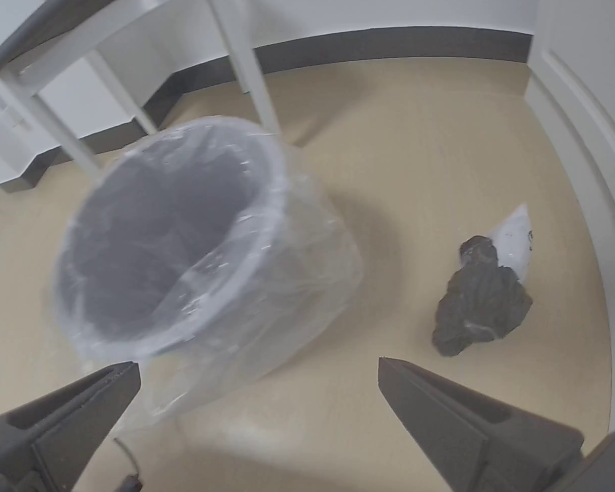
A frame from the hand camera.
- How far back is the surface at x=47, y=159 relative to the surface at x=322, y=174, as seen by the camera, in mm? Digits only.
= 324
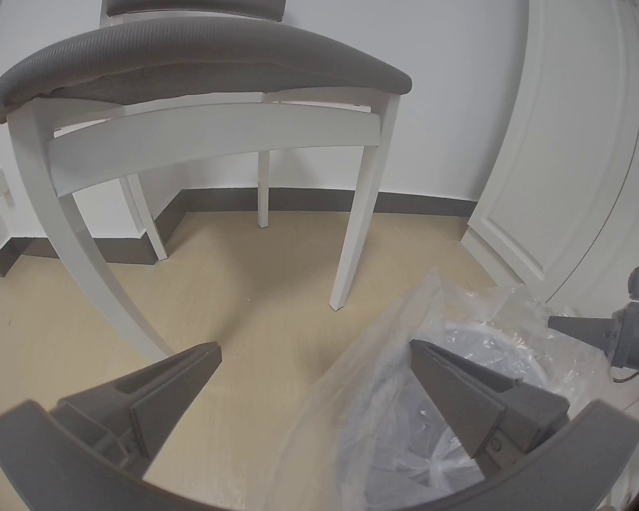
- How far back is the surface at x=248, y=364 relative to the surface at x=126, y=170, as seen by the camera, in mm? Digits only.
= 248
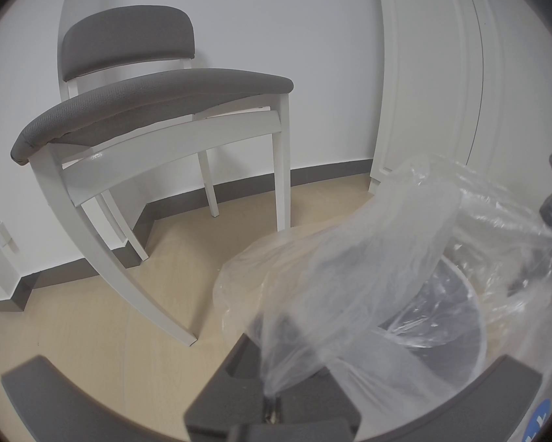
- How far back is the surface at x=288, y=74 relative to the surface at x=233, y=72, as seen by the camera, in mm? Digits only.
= 415
